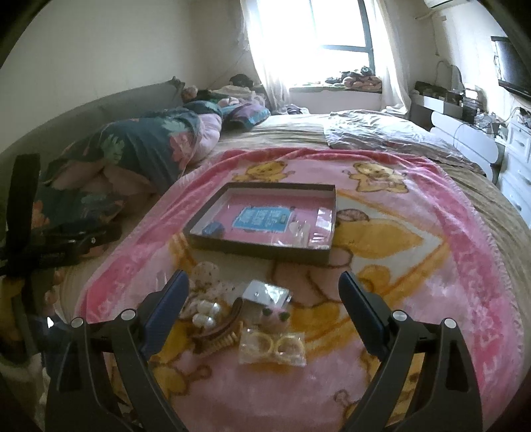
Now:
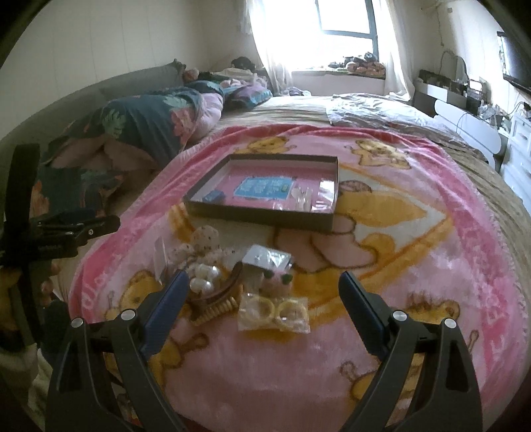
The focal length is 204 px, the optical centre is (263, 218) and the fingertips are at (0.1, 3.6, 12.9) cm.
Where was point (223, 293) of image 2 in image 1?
[224, 329]
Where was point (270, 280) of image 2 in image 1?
[269, 317]
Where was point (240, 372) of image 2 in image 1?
[241, 399]
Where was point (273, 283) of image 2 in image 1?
[272, 320]
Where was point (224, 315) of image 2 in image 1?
[225, 349]
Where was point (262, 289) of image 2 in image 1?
[261, 325]
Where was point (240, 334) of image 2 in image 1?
[241, 366]
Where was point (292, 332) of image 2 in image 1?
[289, 365]
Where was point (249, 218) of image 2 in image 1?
[248, 252]
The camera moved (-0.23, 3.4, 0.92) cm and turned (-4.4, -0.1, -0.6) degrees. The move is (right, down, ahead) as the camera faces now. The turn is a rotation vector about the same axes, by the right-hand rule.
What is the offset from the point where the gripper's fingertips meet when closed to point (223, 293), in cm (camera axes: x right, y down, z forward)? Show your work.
Match in image 1: (224, 329)
Lens distortion: too large to triangulate
Estimated depth ≈ 24.0 cm
Right of the camera ≈ -5.0 cm
Down from the camera ≈ 9.4 cm
Offset = (right, down, depth) - fingertips = (-5.0, 9.4, 24.0) - (0.1, 3.6, 12.9) = (-5.1, 5.8, 11.1) cm
If I closed now, would that point be between the fingertips? no
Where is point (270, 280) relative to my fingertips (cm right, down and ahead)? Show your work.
Match in image 1: (269, 317)
Lens distortion: too large to triangulate
Estimated depth ≈ 24.0 cm
Right of the camera ≈ 0.9 cm
Down from the camera ≈ 7.5 cm
Offset = (right, down, depth) - fingertips = (0.9, 7.5, 24.0) - (0.1, 3.6, 12.9) = (0.8, 3.9, 11.1) cm
If I closed now, would that point be between the fingertips? no
